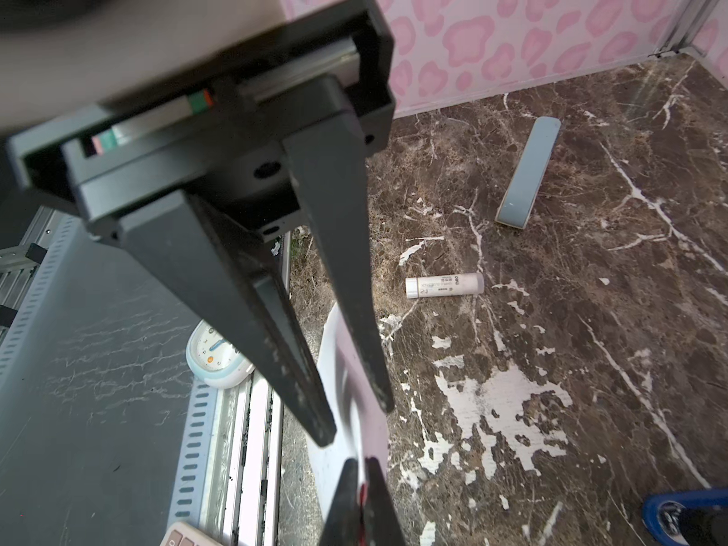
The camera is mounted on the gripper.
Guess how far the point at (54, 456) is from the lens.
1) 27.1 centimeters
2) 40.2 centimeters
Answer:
2)
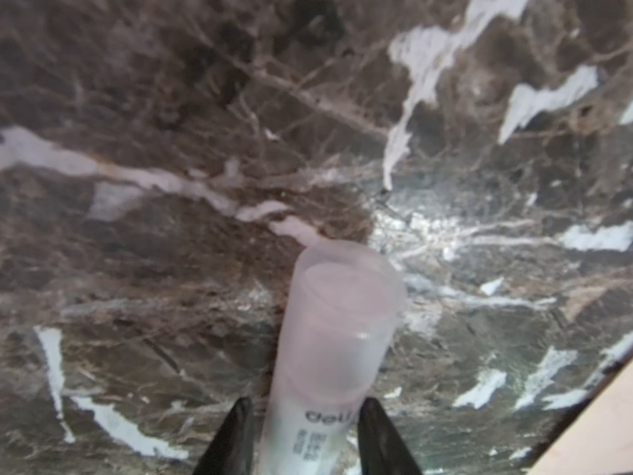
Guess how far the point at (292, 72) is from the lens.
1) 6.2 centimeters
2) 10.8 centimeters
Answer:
1)
